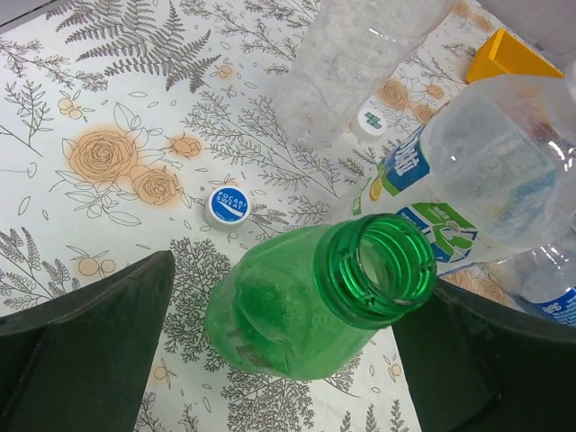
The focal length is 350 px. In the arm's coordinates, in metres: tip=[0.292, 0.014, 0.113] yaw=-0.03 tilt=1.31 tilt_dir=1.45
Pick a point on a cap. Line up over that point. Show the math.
Cap: pixel (229, 202)
Going straight down, the gripper lands at: (232, 302)
Error right in the picture: about -0.011 m
Error up in the picture: about 0.062 m
Picture right, in the arm's axes = (cos(yaw), sin(yaw)) = (cos(-0.03), sin(-0.03)) = (1.000, -0.030)
Picture up, in the arm's axes = (-sin(yaw), cos(yaw)) = (0.030, 1.000)
Move = error right * picture right + error up * picture up = -0.011 * (1.000, -0.030) + 0.062 * (0.030, 1.000) = (-0.009, 0.062) m
Goal = tip + move = (0.292, 0.014) + (-0.009, 0.062) = (0.283, 0.076) m
Distance to move = sqrt((-0.009)^2 + 0.062^2) = 0.063 m
Lined up to begin with (within 0.02 m)? 0.063 >= 0.02, so no
